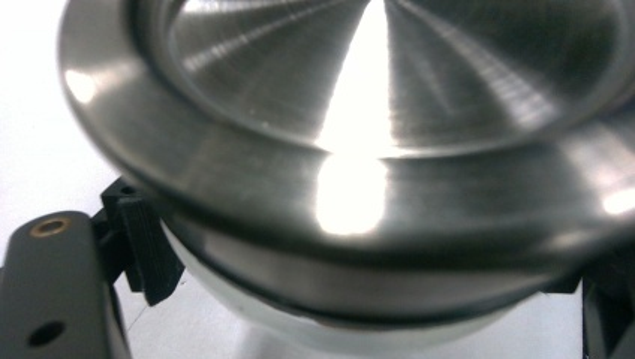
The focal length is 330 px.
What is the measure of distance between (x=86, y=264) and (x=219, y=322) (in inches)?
4.24

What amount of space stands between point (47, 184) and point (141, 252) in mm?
157

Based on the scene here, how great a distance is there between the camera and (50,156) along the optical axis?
196 mm

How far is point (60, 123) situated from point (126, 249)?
0.18 meters

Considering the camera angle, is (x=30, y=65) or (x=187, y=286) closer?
(x=187, y=286)

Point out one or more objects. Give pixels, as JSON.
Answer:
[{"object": "lid", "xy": [360, 150]}]

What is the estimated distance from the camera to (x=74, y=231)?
0.07m

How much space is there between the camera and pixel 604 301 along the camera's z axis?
0.203 feet

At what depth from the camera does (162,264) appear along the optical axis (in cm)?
8.3

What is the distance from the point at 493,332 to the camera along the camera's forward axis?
0.528 feet

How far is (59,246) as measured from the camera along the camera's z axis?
64mm

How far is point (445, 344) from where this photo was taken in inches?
6.09

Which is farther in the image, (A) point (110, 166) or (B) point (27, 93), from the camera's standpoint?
(B) point (27, 93)

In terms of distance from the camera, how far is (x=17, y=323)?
4.9 centimetres

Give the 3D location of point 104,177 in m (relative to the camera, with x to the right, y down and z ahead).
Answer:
(-0.127, -0.002, 0.191)

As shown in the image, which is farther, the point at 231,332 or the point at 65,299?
the point at 231,332

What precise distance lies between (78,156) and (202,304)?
124 millimetres

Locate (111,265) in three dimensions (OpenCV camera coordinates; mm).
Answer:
(-48, 20, 75)
